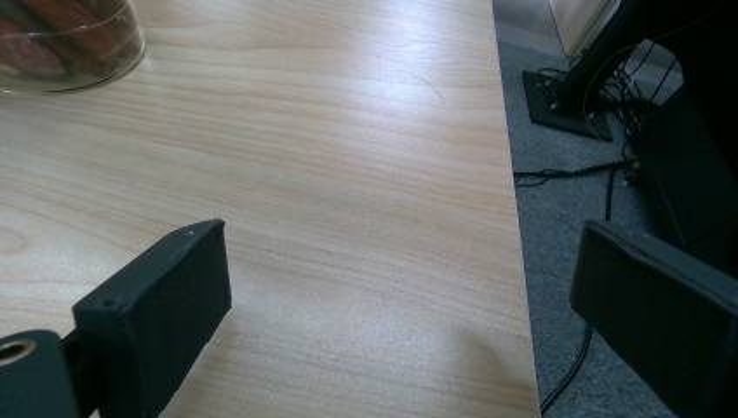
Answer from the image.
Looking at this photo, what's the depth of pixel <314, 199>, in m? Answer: Around 0.132 m
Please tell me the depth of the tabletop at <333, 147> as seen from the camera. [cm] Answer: Around 14.8 cm
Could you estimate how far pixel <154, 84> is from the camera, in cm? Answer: Around 15.1 cm
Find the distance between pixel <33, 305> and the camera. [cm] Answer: Around 9.7 cm
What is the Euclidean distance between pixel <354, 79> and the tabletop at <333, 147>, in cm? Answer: Around 4.6 cm
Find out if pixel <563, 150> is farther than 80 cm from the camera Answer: Yes
